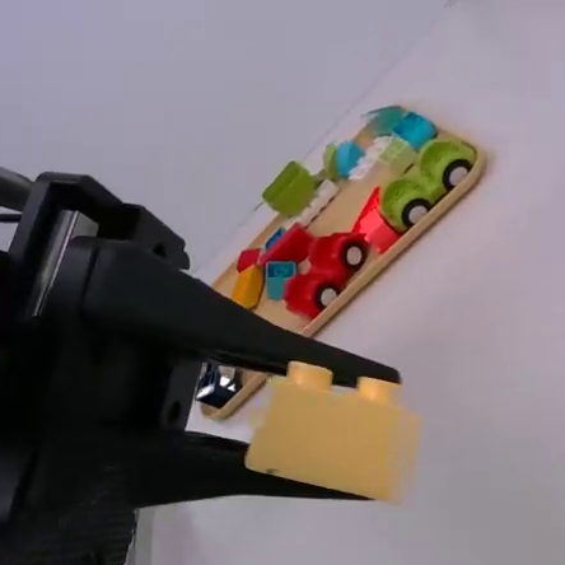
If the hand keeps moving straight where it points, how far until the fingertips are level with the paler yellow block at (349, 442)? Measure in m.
0.014m
